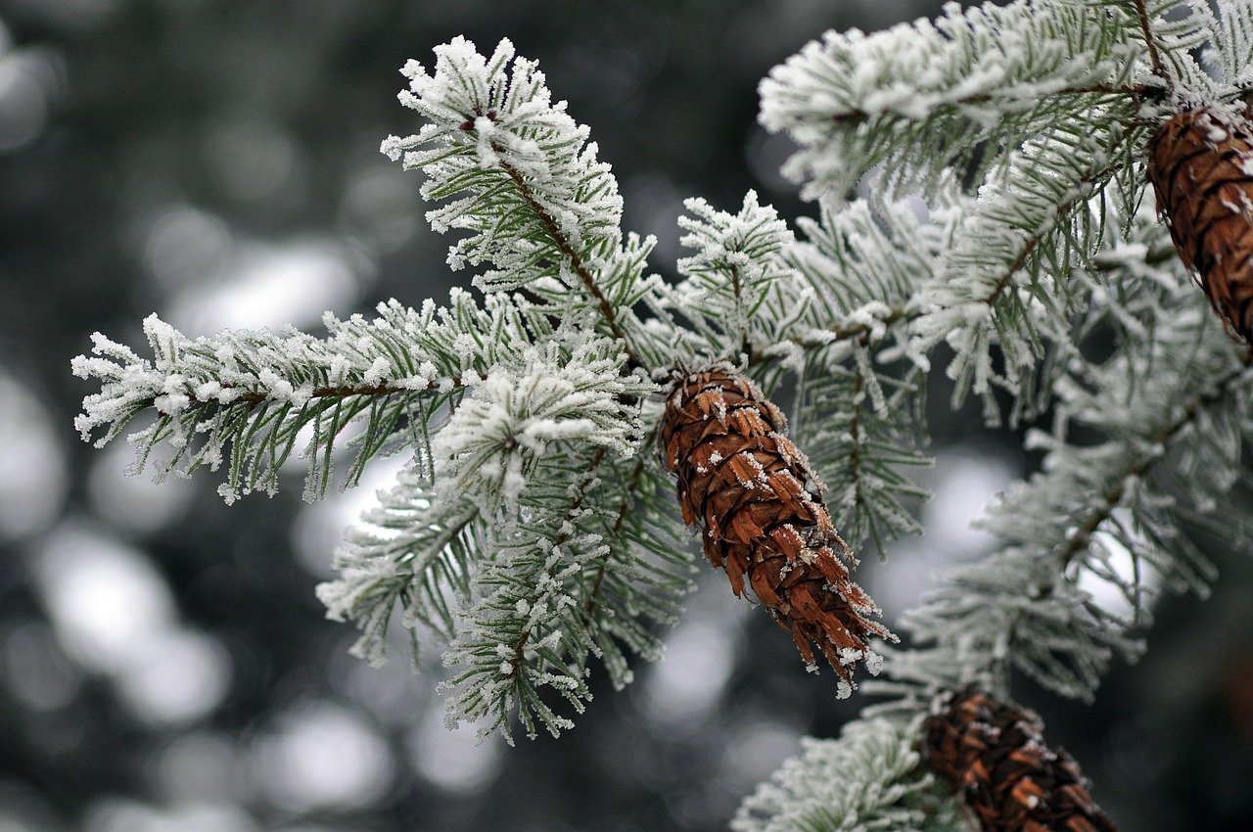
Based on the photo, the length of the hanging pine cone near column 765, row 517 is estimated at 7.4 centimeters.
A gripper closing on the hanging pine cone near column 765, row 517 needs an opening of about 2.8 centimeters.
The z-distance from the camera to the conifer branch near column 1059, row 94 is 28.0 centimeters.
